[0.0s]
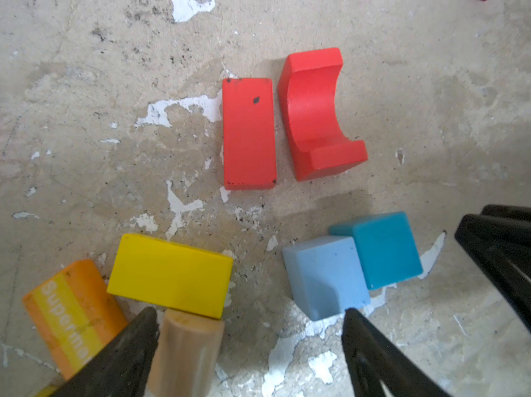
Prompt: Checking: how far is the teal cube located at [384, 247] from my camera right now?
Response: About 112 mm.

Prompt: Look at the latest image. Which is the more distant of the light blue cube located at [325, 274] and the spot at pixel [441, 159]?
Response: The spot at pixel [441, 159], I'd say.

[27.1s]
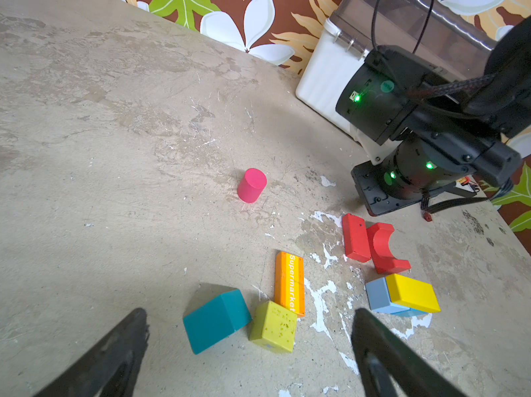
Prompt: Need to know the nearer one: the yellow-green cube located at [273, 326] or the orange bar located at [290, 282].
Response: The yellow-green cube is closer to the camera.

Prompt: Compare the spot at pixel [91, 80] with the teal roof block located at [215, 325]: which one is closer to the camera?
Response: The teal roof block located at [215, 325] is nearer.

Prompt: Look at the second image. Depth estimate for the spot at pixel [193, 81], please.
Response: Around 371 mm.

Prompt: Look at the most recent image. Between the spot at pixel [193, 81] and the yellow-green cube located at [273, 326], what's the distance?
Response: ~364 mm

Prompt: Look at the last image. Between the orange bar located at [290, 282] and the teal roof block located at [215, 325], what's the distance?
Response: 88 mm or so.

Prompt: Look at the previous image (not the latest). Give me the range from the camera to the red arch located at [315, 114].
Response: Maybe 136 mm.

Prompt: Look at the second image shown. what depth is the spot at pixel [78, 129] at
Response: The camera is 238 mm from the spot at pixel [78, 129].

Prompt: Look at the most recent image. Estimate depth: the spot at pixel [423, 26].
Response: Around 357 mm.

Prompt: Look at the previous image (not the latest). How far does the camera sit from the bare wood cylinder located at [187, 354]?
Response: Looks like 95 mm.

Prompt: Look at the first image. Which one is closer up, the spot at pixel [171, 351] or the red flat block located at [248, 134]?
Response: The spot at pixel [171, 351] is closest.

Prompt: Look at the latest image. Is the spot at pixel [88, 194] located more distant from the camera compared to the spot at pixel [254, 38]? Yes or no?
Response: no

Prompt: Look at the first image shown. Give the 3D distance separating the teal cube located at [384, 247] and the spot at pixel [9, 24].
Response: The distance is about 250 mm.

